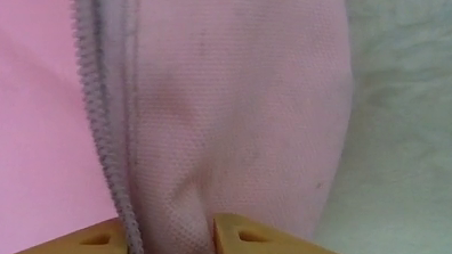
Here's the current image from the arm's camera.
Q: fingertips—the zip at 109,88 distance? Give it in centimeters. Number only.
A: 3.8
